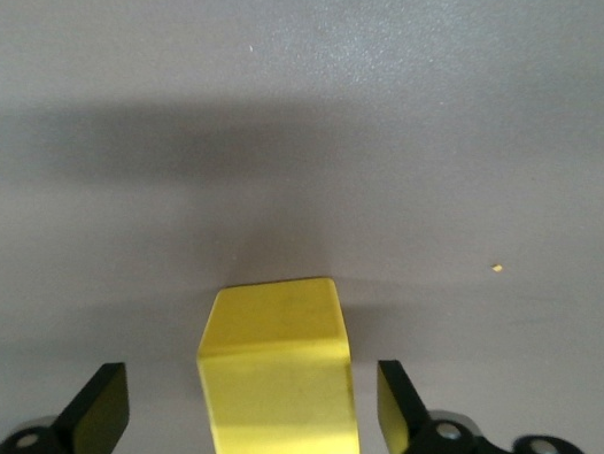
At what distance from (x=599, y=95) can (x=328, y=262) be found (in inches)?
4.76

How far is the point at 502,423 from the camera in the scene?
0.212m

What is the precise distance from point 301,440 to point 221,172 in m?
0.101

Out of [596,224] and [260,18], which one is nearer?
[260,18]

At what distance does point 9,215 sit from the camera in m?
0.177

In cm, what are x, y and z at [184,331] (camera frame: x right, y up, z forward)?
(-5.2, -4.6, 19.4)

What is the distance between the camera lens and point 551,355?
202mm

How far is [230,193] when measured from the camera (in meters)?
0.177

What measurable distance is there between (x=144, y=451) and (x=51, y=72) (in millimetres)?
175

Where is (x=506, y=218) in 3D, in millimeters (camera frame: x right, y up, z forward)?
(83, 3, 182)

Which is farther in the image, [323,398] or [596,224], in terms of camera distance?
[596,224]

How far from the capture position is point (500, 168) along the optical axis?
0.176m

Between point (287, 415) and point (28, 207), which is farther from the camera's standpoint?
point (28, 207)

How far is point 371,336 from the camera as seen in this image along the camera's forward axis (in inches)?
7.76

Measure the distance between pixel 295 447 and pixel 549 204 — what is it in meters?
0.135

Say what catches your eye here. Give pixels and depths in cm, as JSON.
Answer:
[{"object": "block", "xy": [279, 386], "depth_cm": 14.4}]

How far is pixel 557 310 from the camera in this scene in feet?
0.641

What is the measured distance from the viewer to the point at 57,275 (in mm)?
185
